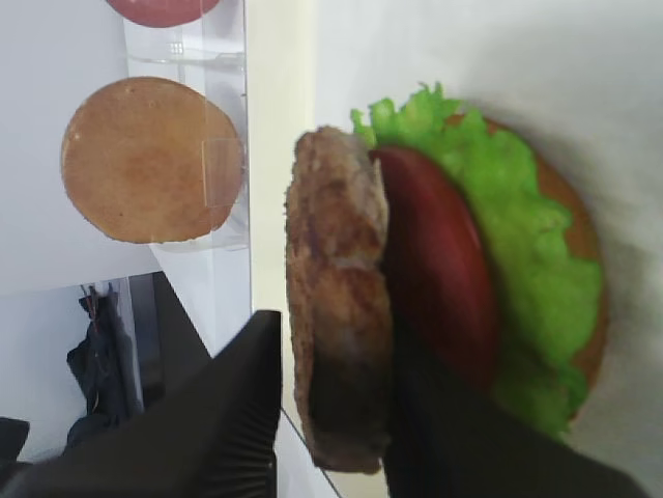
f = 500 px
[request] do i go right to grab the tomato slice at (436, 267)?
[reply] yes
